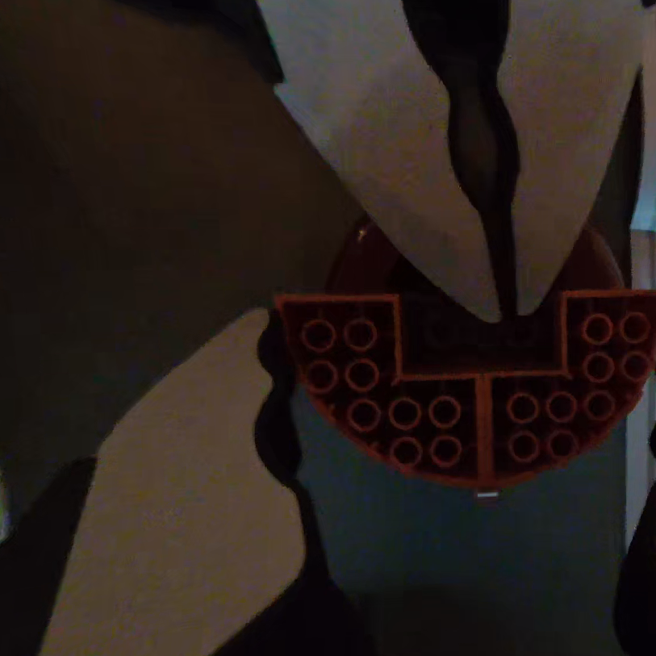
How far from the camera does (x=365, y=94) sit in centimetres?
10.5

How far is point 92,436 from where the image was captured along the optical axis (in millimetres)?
191

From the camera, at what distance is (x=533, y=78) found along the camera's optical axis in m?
0.10

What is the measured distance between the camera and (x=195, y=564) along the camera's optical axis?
0.08m

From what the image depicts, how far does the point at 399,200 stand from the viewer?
0.11m

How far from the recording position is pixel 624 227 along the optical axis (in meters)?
0.18

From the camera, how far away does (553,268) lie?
4.57 inches

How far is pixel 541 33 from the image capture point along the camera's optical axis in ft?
0.32

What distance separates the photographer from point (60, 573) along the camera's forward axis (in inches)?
3.13

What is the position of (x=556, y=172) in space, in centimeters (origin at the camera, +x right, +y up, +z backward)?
(3.9, 2.6, -10.5)
